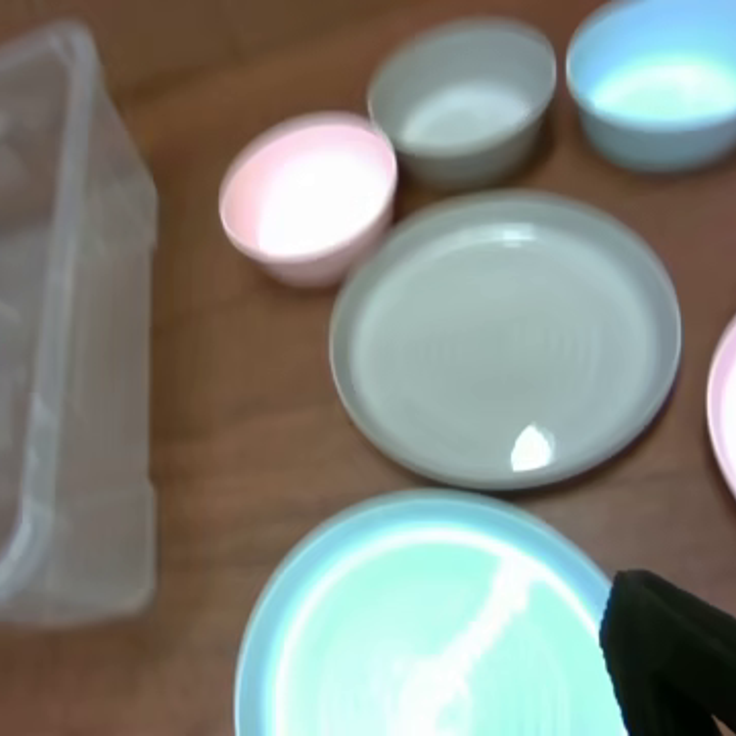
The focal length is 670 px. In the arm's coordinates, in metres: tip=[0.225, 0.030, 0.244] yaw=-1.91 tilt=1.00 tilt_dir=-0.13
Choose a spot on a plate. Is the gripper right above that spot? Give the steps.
Plate: pixel (503, 328)
Spot straight below the gripper: (449, 713)
Offset right in the picture: about 0.056 m
Offset up in the picture: about 0.201 m
Picture right, in the arm's axes = (cos(yaw), sin(yaw)) = (cos(-1.91), sin(-1.91)) = (-0.333, -0.943)
Picture up, in the arm's axes = (-sin(yaw), cos(yaw)) = (0.943, -0.333)
Move = offset right * picture right + offset up * picture up = 0.056 * (-0.333, -0.943) + 0.201 * (0.943, -0.333) = (0.171, -0.120) m
Goal = tip + move = (0.225, 0.030) + (0.171, -0.120) = (0.396, -0.090) m
Distance to move = sqrt(0.171^2 + (-0.120)^2) = 0.209 m
Lined up (within 0.02 m)? 0.209 >= 0.02, so no
